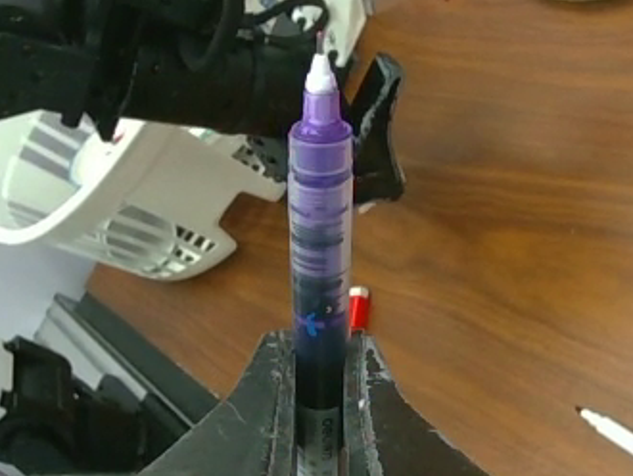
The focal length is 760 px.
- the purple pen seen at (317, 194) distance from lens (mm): 112
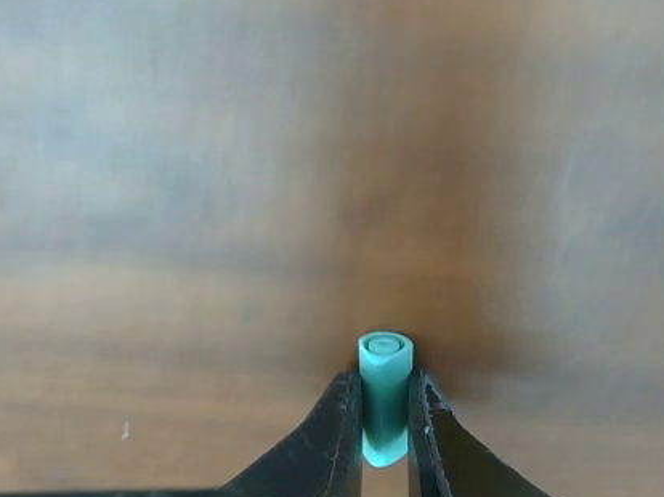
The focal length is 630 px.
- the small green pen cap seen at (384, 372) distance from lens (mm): 135
